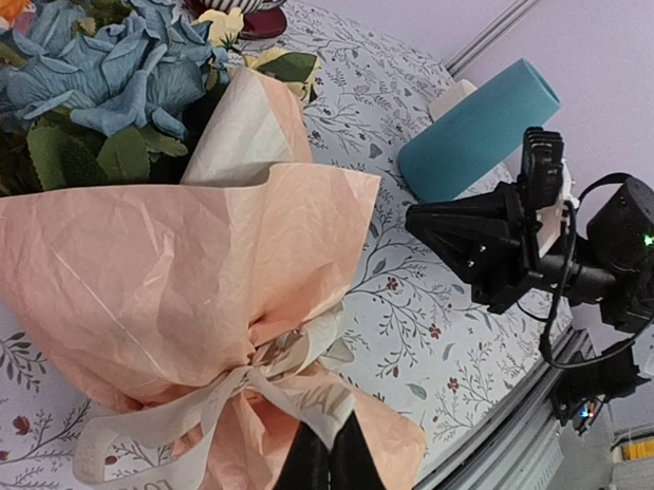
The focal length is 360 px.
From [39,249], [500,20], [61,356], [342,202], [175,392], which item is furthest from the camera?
[500,20]

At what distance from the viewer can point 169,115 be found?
0.16m

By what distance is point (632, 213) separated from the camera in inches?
7.90

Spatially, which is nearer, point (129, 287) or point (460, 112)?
point (129, 287)

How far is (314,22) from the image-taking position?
1.755 feet

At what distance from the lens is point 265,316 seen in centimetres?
19.9

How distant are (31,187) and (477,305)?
0.46 meters

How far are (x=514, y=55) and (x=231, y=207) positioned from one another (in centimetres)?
89.2

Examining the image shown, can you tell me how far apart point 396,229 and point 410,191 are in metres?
0.08

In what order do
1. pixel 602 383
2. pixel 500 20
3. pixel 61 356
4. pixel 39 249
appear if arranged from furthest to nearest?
1. pixel 500 20
2. pixel 602 383
3. pixel 61 356
4. pixel 39 249

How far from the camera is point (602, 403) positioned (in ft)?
1.72

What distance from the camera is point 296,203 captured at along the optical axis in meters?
0.18

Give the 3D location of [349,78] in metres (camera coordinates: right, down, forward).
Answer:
(0.033, -0.251, 0.503)

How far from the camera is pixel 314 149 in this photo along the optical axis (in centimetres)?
38.7

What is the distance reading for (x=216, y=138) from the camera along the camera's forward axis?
0.16m

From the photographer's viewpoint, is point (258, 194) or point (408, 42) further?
point (408, 42)

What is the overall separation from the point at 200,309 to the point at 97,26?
0.15 m

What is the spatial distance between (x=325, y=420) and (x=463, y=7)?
0.87 m

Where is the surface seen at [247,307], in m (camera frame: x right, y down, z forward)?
(-0.035, 0.028, 0.156)

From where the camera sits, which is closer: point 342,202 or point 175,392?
point 175,392

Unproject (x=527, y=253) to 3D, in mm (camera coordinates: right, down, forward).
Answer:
(151, 7, 242)

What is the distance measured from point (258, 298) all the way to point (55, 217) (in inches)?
4.23

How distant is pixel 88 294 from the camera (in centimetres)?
12.4
